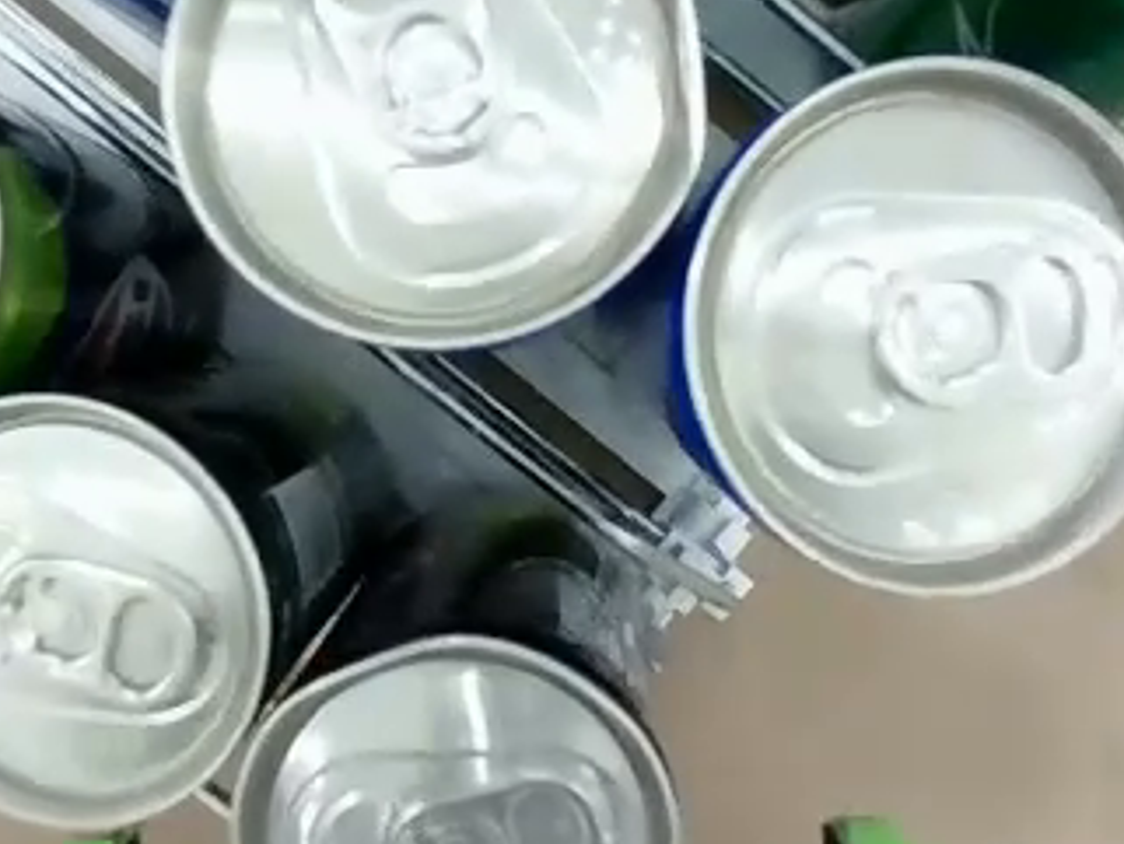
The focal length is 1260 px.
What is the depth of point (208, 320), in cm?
25.7
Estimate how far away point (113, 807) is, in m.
0.14
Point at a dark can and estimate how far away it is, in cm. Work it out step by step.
Location: (456, 807)
Endpoints: (235, 823), (651, 741)
Apparent size = √((651 - 235)² + (823 - 741)²) = 424 px
True size ≈ 5.0 cm
Distance from the camera = focal length × true size / apparent size = 1260 × 5.0 / 424 = 14.9 cm
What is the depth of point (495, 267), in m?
0.12
